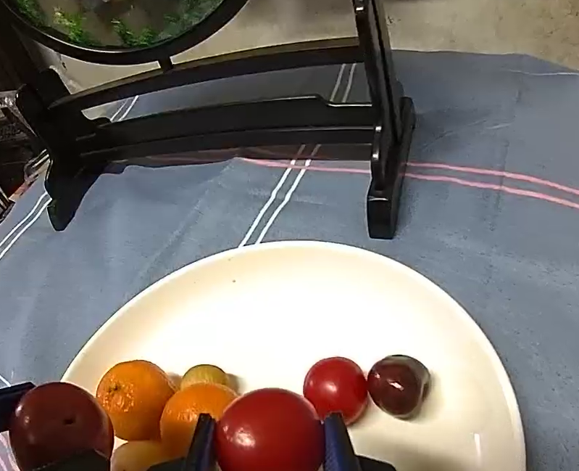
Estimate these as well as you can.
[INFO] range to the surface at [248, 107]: 13.9 inches
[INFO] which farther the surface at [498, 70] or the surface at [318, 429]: The surface at [498, 70]
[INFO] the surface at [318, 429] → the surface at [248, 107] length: 11.6 inches
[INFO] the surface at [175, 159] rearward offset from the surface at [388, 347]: 8.7 inches
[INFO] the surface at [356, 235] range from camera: 12.0 inches
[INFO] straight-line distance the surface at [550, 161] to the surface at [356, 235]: 6.2 inches
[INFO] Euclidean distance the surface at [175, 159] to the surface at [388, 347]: 12.1 inches
